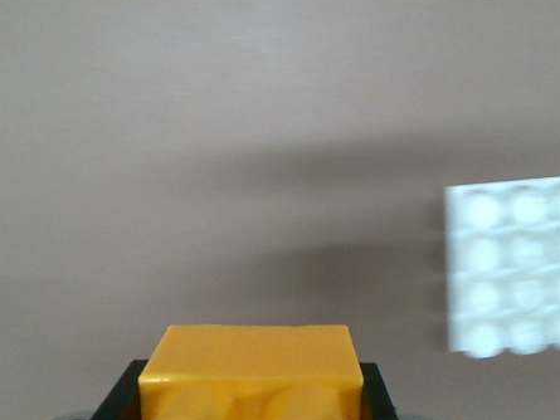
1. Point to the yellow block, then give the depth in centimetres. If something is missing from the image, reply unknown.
(248, 377), 13 cm
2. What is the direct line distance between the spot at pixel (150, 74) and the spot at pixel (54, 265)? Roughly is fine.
16 cm
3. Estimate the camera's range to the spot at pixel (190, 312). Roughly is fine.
37 cm
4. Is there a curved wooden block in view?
no
